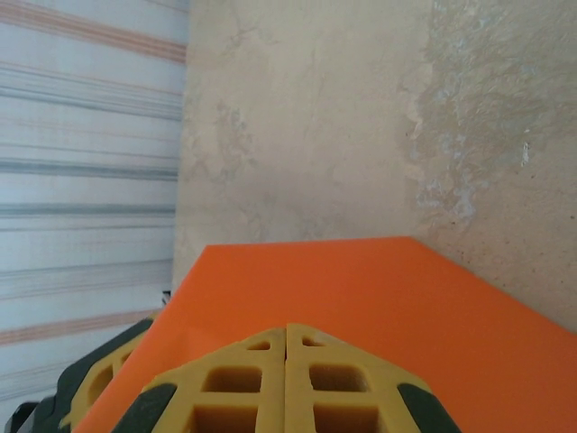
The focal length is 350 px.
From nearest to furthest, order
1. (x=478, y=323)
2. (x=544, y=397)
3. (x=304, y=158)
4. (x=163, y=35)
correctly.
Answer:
(x=544, y=397), (x=478, y=323), (x=304, y=158), (x=163, y=35)

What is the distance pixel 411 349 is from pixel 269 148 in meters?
0.301

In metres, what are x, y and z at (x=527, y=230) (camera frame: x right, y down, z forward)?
(0.126, 0.008, 0.185)

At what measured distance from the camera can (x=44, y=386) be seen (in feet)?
2.149

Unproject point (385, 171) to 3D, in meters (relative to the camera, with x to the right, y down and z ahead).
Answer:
(0.071, -0.033, 0.262)

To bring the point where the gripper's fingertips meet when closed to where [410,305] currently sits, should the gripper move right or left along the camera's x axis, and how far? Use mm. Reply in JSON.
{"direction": "right", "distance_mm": 53}

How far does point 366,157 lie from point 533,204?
0.402 ft

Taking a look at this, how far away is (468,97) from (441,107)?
0.018 meters

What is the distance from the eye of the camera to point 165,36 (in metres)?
0.603

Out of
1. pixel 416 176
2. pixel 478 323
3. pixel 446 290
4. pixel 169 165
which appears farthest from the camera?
pixel 169 165

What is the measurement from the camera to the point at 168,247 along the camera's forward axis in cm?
71.5

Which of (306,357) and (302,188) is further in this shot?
(302,188)

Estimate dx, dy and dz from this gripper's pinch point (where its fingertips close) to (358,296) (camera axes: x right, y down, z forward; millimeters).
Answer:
(29, -1, 59)

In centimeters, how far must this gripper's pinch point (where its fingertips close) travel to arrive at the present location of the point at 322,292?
5.6

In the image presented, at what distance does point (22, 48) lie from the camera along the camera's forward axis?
507 mm

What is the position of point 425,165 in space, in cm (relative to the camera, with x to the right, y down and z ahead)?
(9.0, -3.3, 23.4)

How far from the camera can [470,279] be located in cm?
20.2

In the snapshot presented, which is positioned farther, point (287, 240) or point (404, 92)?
point (287, 240)

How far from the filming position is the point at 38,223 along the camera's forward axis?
0.579 meters

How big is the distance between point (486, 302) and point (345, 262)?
7.5cm

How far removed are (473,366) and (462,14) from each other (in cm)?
20.0

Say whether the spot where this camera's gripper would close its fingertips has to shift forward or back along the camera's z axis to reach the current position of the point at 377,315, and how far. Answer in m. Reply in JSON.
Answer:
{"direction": "forward", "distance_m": 0.048}

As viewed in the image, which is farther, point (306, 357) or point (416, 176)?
point (416, 176)

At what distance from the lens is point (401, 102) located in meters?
0.249

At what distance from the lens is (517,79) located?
188mm

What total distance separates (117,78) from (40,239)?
301 millimetres

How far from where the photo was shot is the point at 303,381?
6.5 centimetres
